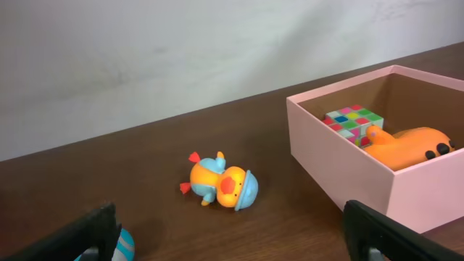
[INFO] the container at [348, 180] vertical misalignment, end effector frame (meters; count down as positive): 0.084
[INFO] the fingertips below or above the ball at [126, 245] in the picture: above
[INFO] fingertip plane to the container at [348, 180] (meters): 0.128
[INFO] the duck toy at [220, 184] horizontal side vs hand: left
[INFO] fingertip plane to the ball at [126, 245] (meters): 0.105
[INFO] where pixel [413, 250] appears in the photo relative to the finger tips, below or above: below
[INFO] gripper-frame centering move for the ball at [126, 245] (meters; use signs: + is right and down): [-0.117, 0.155]
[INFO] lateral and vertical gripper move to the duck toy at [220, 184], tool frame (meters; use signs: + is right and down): [-0.015, 0.120]
